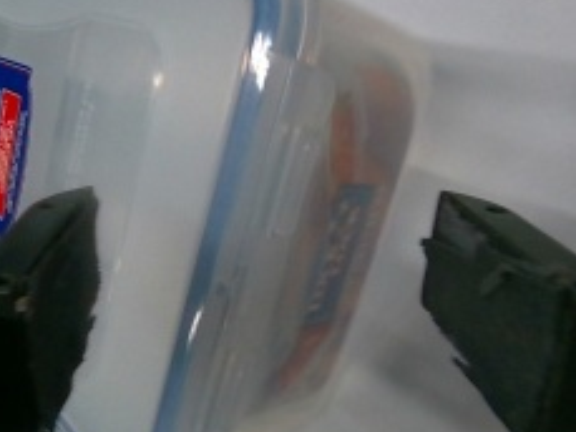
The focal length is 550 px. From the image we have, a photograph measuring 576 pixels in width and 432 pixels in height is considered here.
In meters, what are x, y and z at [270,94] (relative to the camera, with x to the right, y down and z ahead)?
(-0.003, -0.020, 0.088)

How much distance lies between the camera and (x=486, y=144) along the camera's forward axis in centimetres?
17.1

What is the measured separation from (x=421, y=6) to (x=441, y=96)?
0.040 metres

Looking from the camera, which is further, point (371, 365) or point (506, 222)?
point (371, 365)

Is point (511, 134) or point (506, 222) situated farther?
point (511, 134)

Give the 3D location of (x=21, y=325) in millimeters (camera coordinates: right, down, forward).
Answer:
(-34, 14, 66)

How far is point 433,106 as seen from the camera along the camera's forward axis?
7.26 inches

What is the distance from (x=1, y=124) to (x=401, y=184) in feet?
0.445

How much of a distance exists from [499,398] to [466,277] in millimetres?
20

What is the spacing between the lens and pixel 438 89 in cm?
18.6

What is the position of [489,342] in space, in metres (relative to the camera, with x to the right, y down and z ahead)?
(0.030, 0.019, 0.089)

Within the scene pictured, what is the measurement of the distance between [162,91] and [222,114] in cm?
2.4

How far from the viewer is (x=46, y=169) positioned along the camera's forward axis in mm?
159

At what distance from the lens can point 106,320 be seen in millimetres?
122

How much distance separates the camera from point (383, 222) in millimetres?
176

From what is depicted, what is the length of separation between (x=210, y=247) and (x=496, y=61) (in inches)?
5.06

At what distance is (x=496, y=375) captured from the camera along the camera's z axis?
0.086 meters

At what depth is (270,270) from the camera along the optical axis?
98mm

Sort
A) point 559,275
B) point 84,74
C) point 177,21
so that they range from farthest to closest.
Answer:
1. point 84,74
2. point 177,21
3. point 559,275

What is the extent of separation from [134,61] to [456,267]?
80 mm

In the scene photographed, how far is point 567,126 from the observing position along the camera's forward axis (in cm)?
16.2

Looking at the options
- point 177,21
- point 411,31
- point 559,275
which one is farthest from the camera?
point 411,31

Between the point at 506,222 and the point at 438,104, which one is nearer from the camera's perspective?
the point at 506,222
